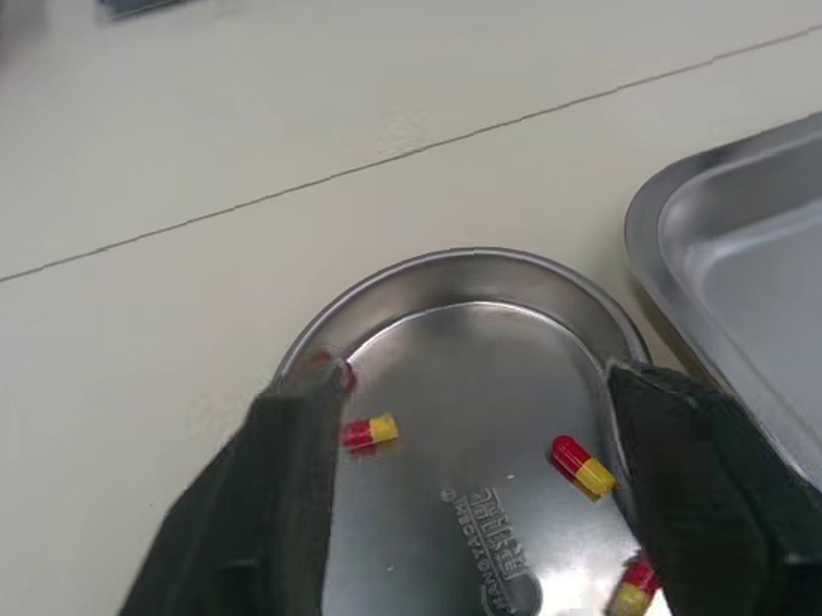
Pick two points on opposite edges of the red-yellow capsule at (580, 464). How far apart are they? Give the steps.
Real span ~ 1.9 cm
Opposite edges: (554, 441), (609, 490)
Span in the image = sqrt((609 - 554)**2 + (490 - 441)**2) = 74 px
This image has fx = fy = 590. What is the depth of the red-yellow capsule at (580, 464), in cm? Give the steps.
Depth = focal length * real span / span in the image = 590 * 1.9 / 74 = 15.1 cm
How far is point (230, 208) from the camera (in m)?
0.25
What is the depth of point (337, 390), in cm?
10.1
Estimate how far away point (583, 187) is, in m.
0.23
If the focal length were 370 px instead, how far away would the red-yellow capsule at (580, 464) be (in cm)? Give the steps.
Depth = focal length * real span / span in the image = 370 * 1.9 / 74 = 9.5 cm
